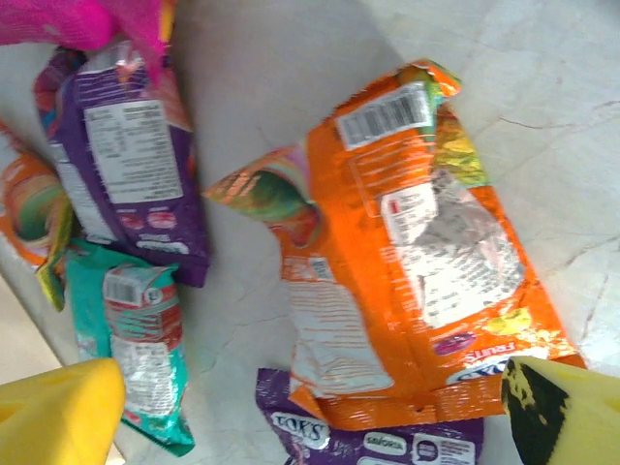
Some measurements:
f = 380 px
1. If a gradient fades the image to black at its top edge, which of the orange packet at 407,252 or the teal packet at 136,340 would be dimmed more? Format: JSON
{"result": "the orange packet"}
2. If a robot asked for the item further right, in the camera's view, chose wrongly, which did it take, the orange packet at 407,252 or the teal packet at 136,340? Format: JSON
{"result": "the teal packet"}
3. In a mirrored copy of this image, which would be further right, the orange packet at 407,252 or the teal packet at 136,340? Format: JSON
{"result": "the teal packet"}
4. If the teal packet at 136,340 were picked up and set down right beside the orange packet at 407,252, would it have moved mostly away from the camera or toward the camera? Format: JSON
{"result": "toward the camera"}
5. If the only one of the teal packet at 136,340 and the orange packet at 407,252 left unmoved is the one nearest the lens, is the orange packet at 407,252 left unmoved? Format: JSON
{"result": "yes"}
